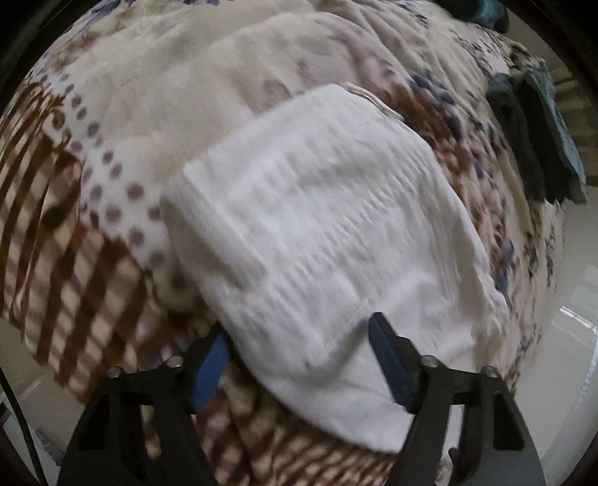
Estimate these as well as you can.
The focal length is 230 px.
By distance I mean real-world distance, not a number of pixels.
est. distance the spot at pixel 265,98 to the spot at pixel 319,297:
146 millimeters
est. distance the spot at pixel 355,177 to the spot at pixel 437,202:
75 millimeters
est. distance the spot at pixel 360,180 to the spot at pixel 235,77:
127 millimeters
